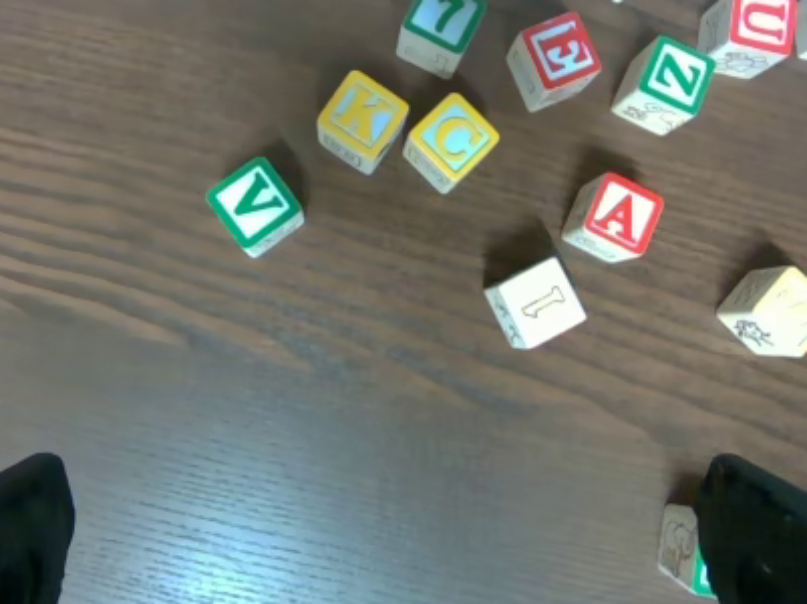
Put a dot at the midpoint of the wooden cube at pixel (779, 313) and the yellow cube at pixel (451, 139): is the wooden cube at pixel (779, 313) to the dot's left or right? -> right
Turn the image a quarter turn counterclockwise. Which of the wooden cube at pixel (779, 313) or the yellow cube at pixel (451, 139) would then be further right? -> the wooden cube
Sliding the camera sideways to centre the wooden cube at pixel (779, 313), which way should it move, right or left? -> right
